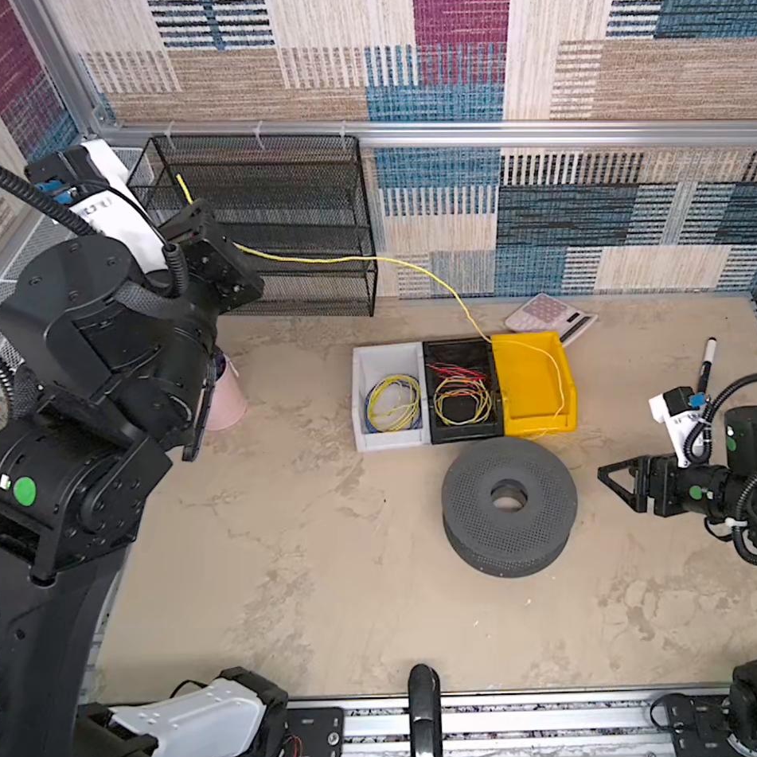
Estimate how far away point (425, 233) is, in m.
1.157
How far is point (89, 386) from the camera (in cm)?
32.0
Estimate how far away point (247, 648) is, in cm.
81.6
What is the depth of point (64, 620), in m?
0.343
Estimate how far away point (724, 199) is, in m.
1.119
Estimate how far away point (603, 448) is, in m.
1.012
